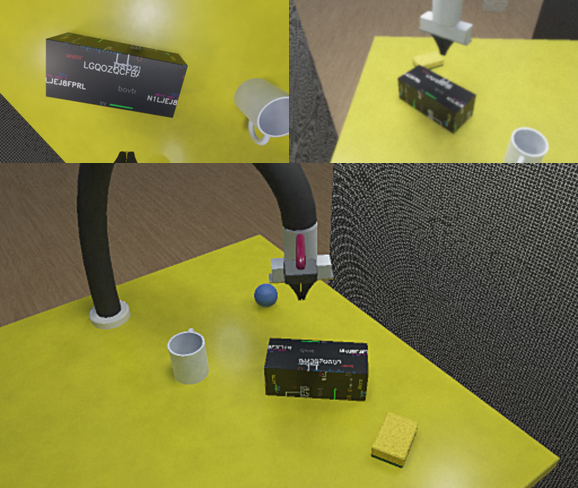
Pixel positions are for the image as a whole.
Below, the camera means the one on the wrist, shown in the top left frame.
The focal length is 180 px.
[request] Relative to the gripper, how far over to the left or right is the mug at (x=256, y=101) in cm?
[reply] Right by 19.7 cm.
[request] How deep is the mug at (x=256, y=101) relative to the fingertips, in the gripper's pointing direction in cm?
[reply] Approximately 12.9 cm.
